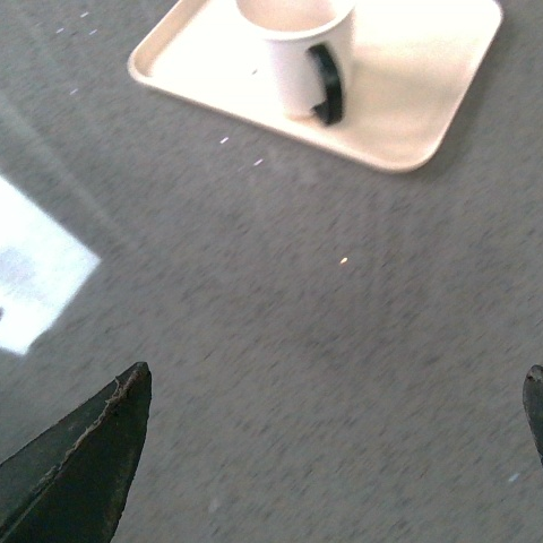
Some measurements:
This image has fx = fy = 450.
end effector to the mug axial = 27.1 cm
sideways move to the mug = left 0.6 cm
